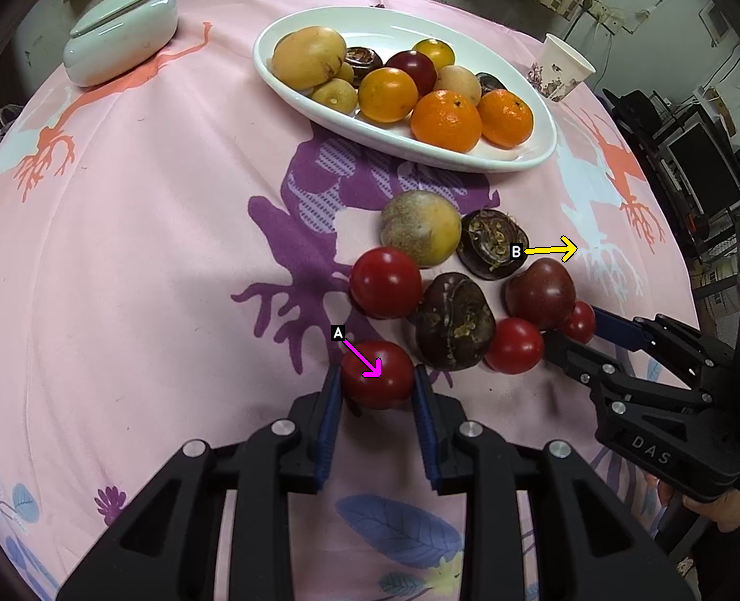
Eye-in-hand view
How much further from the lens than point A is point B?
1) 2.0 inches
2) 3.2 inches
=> 2
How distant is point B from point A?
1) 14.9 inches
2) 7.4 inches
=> 2
